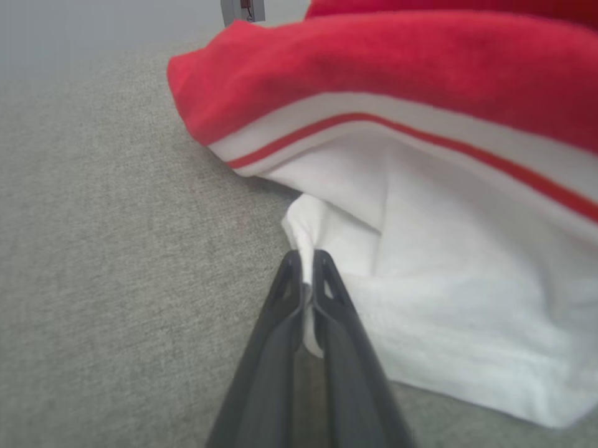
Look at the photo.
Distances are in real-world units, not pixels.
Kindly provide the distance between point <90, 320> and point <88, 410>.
approximately 1.1 in
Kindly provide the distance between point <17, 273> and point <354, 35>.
approximately 5.2 in
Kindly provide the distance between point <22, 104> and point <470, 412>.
approximately 10.5 in
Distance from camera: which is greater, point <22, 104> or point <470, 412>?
point <22, 104>
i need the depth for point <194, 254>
approximately 4.2 in
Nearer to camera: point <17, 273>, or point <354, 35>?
point <354, 35>
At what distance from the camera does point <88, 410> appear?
approximately 3.2 in
